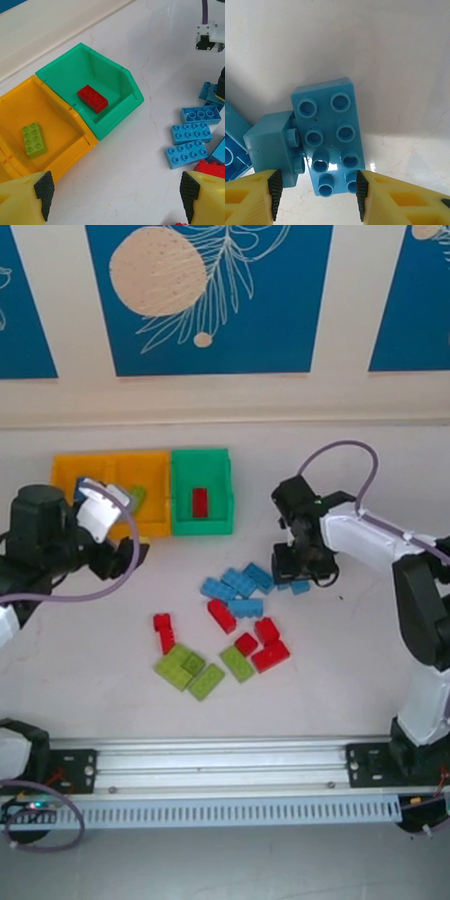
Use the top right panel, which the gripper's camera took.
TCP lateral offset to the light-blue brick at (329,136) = right: 0.5 cm
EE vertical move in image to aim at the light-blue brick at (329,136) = up
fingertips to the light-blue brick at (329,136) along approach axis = 1.1 cm
